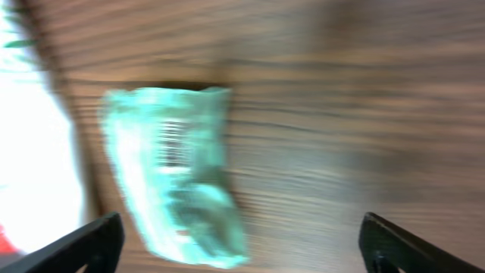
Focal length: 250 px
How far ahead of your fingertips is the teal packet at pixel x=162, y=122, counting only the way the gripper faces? 4.3 centimeters
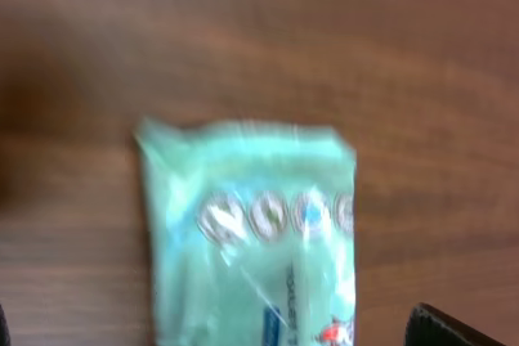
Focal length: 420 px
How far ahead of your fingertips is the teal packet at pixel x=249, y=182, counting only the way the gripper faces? 5.9 centimeters
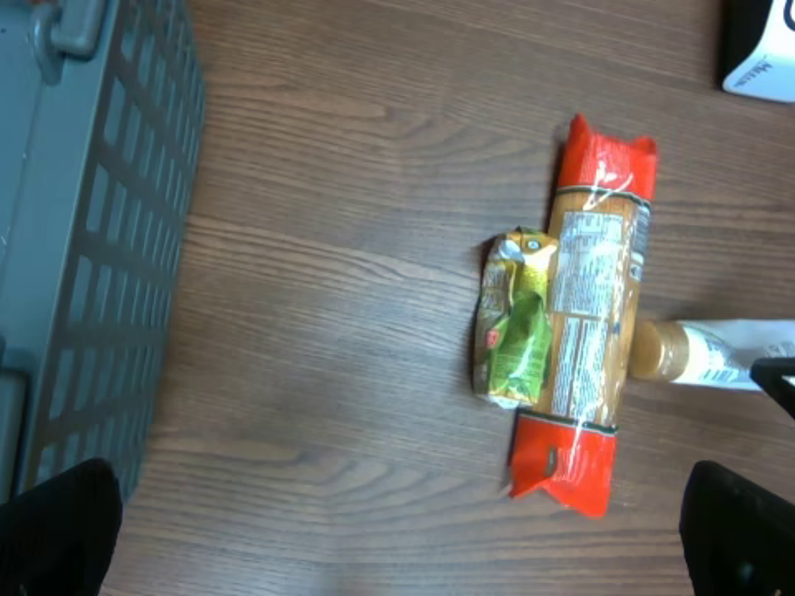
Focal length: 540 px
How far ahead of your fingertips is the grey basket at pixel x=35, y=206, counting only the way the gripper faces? 10.4 centimeters
